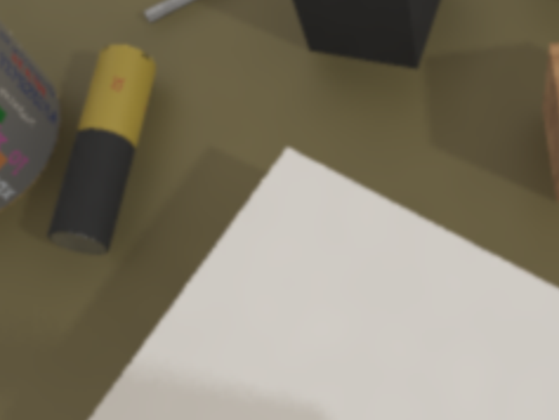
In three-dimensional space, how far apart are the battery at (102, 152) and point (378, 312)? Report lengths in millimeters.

102mm

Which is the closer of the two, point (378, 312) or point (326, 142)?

point (378, 312)

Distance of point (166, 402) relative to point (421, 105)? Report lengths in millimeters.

118mm

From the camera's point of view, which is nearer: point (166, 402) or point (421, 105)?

point (166, 402)

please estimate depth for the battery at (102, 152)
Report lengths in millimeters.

249mm

